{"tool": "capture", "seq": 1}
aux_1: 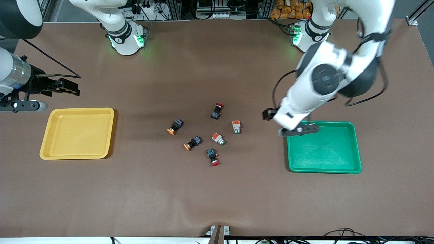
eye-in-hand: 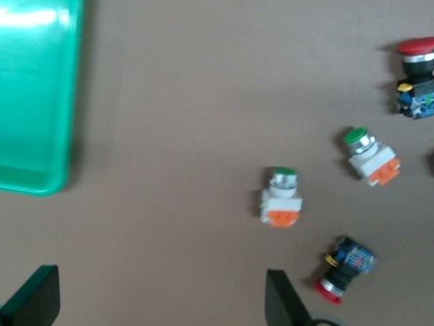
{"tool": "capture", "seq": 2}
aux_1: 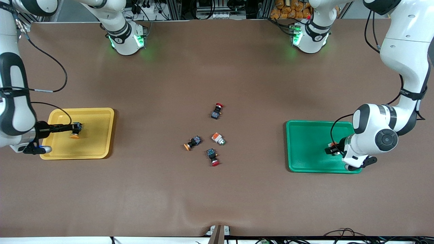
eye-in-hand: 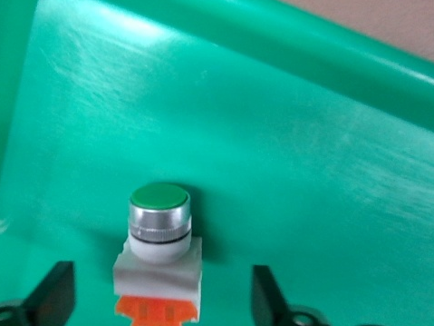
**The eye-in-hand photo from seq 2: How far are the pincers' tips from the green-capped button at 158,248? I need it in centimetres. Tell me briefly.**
About 3cm straight-line.

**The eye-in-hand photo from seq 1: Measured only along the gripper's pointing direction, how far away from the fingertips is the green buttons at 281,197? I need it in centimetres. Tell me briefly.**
About 22cm, forward only.

